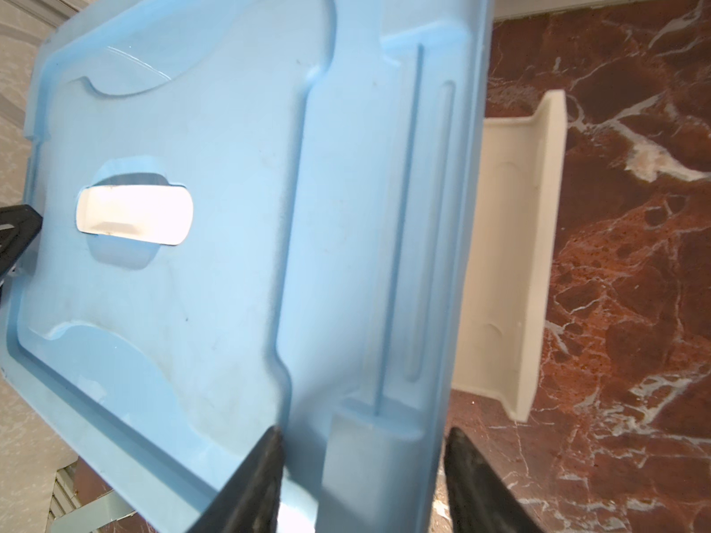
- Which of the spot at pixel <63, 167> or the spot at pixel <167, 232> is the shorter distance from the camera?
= spot at pixel <167, 232>
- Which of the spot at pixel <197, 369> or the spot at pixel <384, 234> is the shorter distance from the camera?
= spot at pixel <384, 234>
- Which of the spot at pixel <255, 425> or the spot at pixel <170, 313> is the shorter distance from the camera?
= spot at pixel <255, 425>
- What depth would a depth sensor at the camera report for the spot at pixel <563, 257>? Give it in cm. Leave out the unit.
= 21.2
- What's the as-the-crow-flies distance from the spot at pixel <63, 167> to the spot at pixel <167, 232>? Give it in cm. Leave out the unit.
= 13.3
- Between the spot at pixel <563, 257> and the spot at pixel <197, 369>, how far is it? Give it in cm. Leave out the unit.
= 23.5
